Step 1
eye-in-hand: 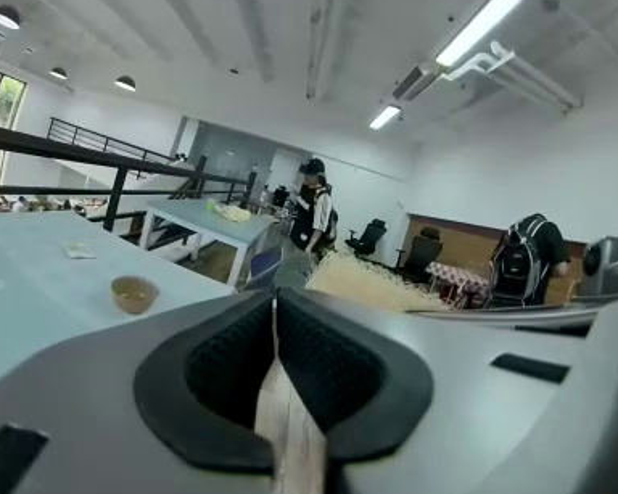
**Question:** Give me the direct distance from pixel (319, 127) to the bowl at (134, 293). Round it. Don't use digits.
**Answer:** five hundred sixty centimetres

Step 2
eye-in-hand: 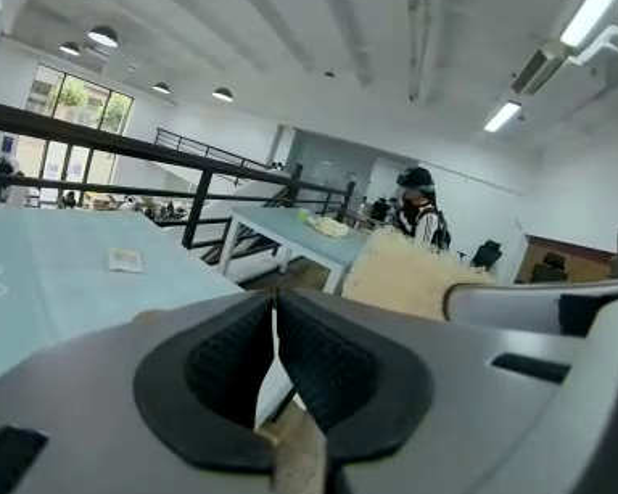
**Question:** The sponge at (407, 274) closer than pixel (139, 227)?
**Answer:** yes

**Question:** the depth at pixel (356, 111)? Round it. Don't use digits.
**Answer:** four hundred eighty-four centimetres

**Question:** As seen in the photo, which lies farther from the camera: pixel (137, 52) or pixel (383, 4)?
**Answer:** pixel (137, 52)

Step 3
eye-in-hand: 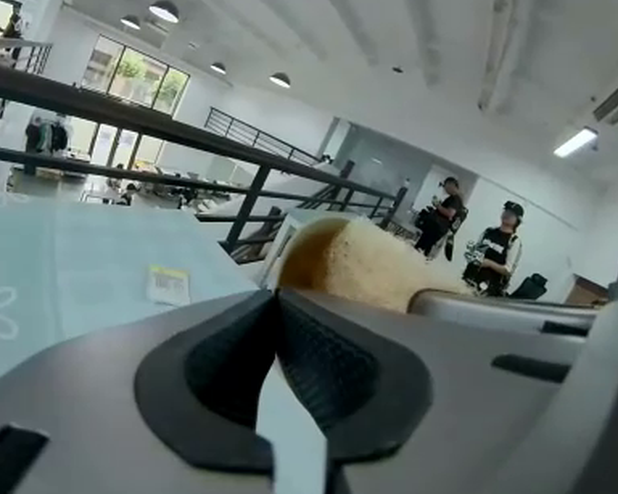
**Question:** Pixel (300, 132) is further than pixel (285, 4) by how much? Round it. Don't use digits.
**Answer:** two hundred fifty-seven centimetres

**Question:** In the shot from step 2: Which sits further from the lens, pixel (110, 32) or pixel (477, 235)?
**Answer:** pixel (477, 235)

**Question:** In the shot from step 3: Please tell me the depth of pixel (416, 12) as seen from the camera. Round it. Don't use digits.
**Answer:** two hundred twenty-one centimetres

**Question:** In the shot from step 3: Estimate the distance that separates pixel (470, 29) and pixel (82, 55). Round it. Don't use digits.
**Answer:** seven hundred twenty-eight centimetres

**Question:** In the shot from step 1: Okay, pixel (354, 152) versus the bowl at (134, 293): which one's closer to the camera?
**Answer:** the bowl at (134, 293)

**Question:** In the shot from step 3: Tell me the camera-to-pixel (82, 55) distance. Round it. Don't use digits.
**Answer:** two hundred sixty-nine centimetres

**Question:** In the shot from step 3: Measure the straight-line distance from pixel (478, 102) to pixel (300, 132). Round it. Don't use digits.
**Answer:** four hundred seven centimetres

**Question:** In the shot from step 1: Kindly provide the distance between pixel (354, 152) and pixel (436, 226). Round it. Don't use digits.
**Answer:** two hundred forty-nine centimetres

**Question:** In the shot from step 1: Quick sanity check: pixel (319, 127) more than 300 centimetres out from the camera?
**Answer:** yes

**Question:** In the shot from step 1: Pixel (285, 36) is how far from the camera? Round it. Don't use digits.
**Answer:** two hundred ninety-nine centimetres

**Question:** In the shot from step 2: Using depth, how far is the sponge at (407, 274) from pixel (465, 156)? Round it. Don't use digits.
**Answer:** five hundred seventy centimetres

